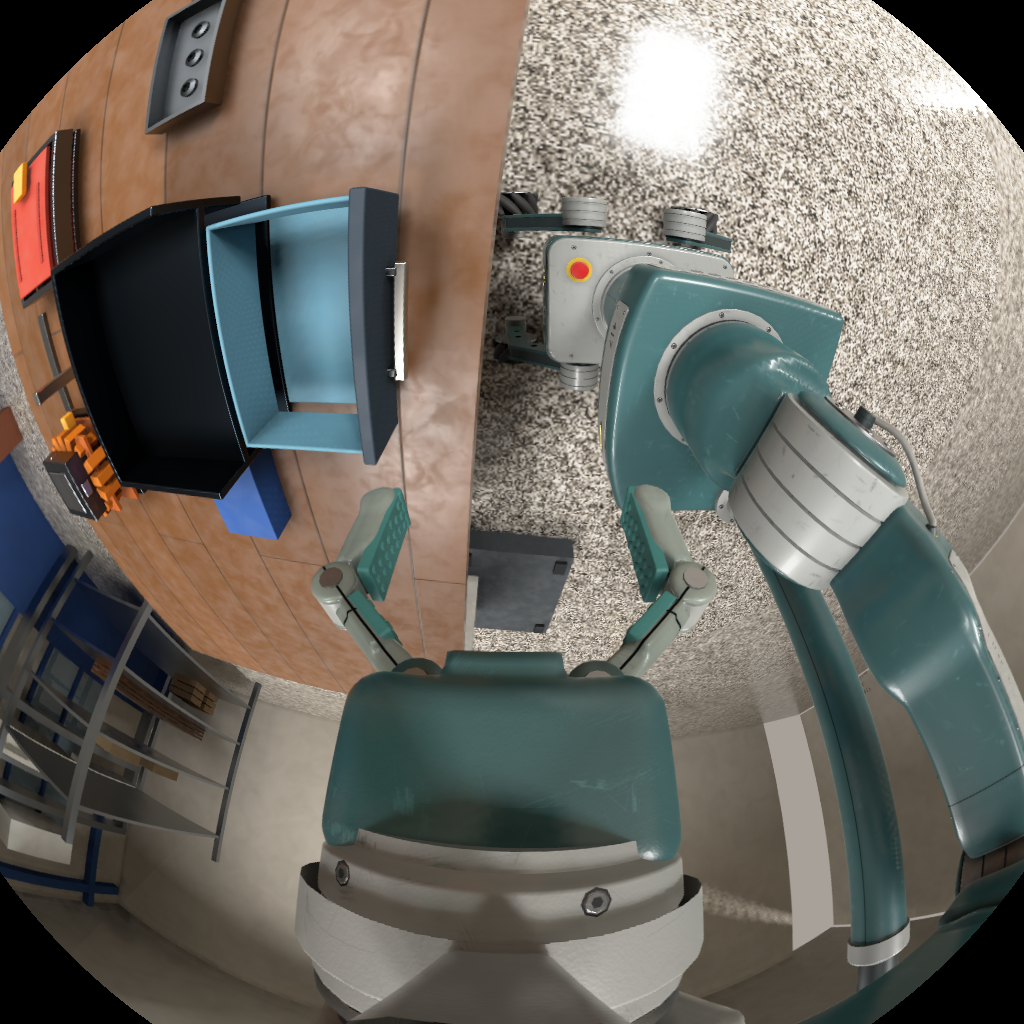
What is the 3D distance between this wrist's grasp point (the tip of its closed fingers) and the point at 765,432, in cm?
20.9

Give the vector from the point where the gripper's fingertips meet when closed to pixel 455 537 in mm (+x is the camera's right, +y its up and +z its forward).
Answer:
(-75, -37, 373)

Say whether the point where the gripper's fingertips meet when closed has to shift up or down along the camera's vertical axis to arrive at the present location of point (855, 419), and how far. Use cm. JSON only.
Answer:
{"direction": "up", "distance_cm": 5.7}

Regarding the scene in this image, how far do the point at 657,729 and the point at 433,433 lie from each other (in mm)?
372

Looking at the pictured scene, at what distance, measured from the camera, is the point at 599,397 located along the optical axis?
420 millimetres

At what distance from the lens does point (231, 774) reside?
8.883 ft

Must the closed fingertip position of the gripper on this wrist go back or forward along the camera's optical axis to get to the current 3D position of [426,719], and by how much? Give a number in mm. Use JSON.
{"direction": "back", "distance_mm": 68}

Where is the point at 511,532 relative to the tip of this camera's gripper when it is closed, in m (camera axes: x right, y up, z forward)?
(-0.003, -0.095, 1.563)

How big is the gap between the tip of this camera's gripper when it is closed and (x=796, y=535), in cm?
18.7

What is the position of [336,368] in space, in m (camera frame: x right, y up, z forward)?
(-0.166, 0.136, 0.314)

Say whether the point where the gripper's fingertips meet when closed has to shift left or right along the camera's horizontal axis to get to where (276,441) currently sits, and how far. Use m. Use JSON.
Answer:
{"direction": "left", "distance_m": 0.202}

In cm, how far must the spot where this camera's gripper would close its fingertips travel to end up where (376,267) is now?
19.3

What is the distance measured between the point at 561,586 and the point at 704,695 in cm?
294.3

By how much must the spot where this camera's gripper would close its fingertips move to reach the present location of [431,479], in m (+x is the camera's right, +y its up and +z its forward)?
(-0.094, 0.034, 0.308)

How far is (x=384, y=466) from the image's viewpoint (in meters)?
0.42

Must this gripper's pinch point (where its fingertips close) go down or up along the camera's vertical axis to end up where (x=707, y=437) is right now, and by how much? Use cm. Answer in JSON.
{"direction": "up", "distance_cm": 5.9}

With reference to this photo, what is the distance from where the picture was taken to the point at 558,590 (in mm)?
1708

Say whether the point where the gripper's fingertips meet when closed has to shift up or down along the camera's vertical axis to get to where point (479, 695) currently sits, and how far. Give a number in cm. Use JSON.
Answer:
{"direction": "down", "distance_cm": 3.2}

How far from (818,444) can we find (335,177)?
409 millimetres

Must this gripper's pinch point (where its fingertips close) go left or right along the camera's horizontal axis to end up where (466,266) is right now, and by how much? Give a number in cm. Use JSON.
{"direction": "left", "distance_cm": 3.9}
